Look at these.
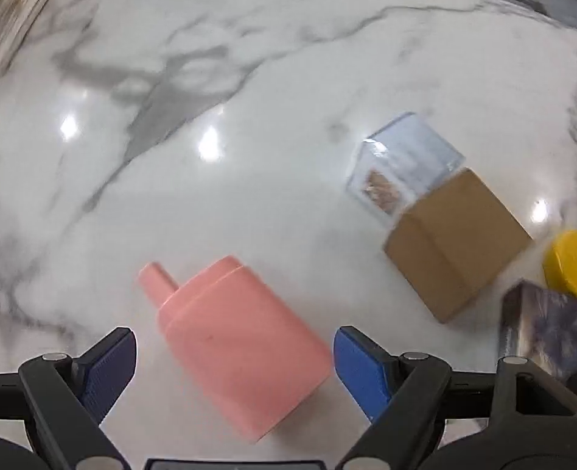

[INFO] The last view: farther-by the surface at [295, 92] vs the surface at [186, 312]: 14.4 cm
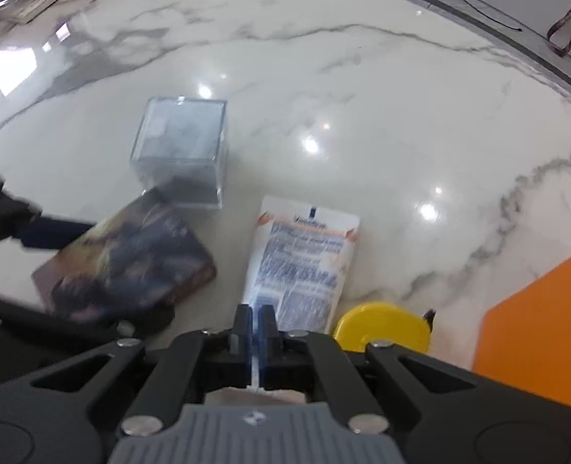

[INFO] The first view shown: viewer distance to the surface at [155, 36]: 34.2 cm
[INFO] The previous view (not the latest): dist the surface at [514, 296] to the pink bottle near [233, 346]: 17.2 cm
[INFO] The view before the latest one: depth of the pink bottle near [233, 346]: 17.4 cm
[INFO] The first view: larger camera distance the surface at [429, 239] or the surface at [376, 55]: the surface at [376, 55]
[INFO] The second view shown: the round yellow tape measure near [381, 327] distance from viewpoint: 17.9 cm
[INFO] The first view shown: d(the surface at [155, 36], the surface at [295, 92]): 13.2 cm
